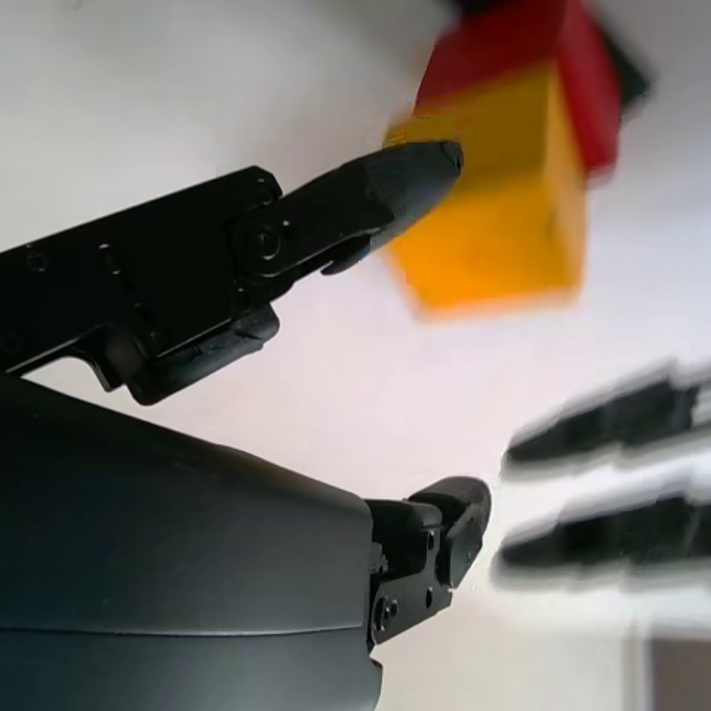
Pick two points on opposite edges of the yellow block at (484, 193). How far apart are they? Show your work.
True size ≈ 6.0 cm
Opposite edges: (472, 90), (497, 298)
Apparent size = √((497 - 472)² + (298 - 90)²) = 209 px
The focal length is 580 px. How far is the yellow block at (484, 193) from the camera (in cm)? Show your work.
Depth = focal length · true size / apparent size = 580 · 6.0 / 209 = 16.7 cm
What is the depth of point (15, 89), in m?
0.28
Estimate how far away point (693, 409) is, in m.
0.23
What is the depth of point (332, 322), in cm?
37.2
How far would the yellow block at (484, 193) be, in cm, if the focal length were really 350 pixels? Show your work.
Depth = focal length · true size / apparent size = 350 · 6.0 / 209 = 10.0 cm
